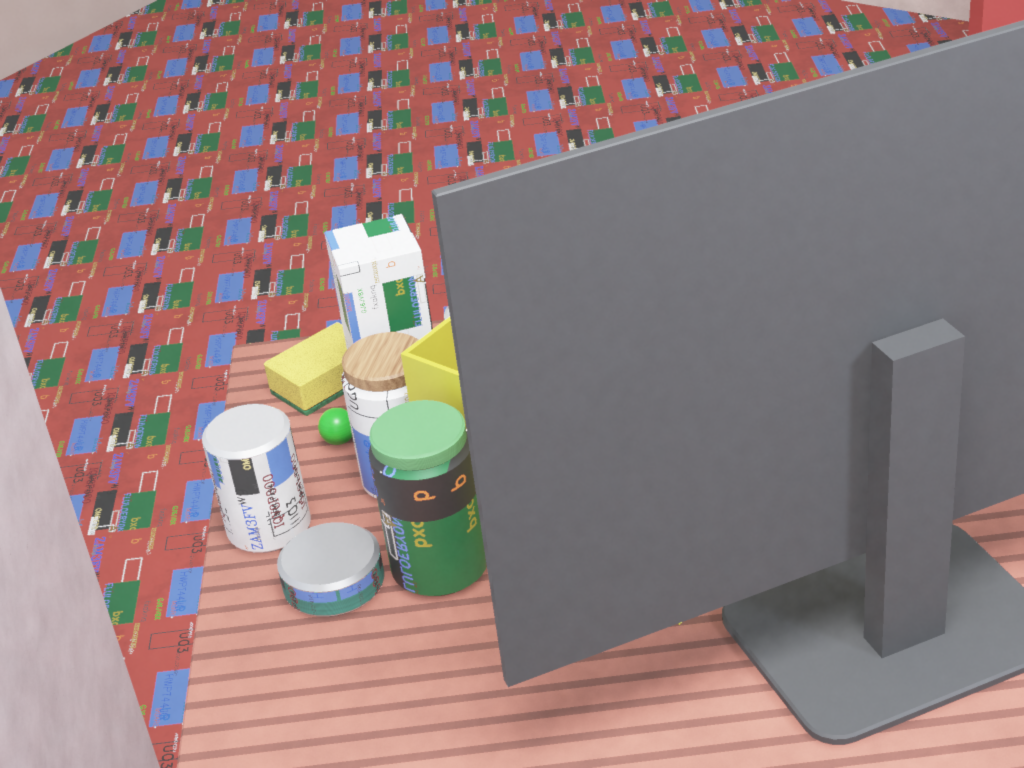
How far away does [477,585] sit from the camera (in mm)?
1348

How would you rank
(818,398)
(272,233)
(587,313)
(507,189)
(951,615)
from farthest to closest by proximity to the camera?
(272,233) > (951,615) > (818,398) > (587,313) > (507,189)

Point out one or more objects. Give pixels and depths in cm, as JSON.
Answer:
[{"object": "jar", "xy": [427, 497], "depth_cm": 127.5}, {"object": "monitor", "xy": [760, 383], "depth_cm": 106.8}]

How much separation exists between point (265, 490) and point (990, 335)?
0.598 meters

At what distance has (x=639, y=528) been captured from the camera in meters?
1.093

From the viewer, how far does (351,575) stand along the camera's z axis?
4.334ft

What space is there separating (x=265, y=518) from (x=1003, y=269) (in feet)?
2.087

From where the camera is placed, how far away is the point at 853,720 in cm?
117.5

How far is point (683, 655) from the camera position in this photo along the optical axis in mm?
1259

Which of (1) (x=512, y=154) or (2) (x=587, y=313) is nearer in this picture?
(2) (x=587, y=313)

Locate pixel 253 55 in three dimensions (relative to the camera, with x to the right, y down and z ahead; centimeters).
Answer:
(-67.7, -86.1, 430.1)

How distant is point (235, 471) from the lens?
1.354 metres

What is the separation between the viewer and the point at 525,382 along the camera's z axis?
99.2 centimetres

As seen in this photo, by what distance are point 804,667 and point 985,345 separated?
276 mm

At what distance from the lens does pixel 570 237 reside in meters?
0.951

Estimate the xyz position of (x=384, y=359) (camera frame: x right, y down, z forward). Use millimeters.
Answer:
(-108, -21, 1387)

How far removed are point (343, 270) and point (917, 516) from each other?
52.6cm

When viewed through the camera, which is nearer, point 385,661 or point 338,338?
point 385,661
